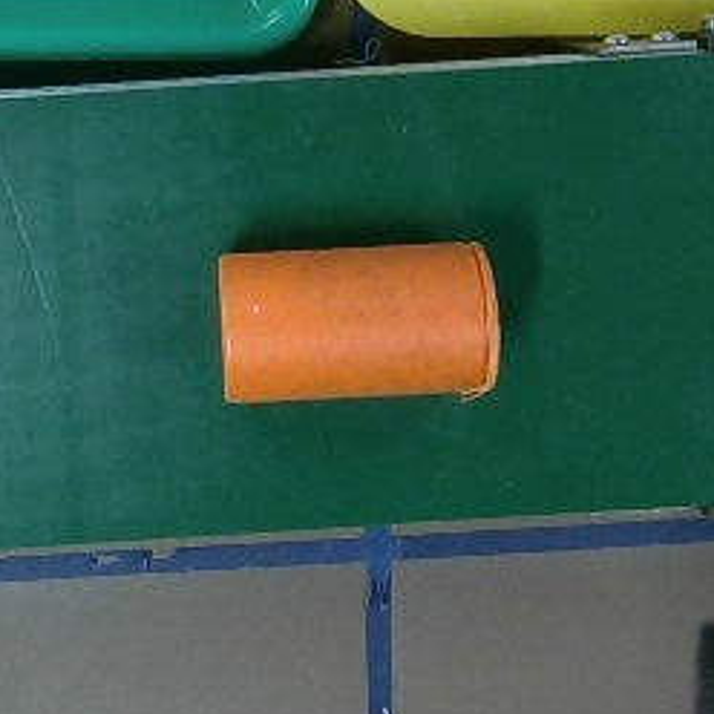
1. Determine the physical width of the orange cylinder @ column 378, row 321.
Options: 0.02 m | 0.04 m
0.04 m
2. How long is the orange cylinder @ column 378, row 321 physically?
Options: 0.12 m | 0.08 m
0.08 m
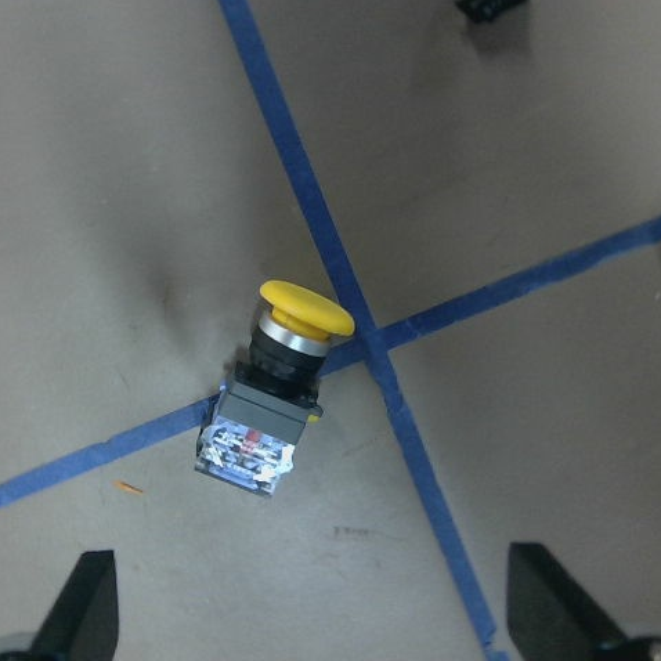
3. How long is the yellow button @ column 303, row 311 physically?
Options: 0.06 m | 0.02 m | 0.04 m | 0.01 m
0.04 m
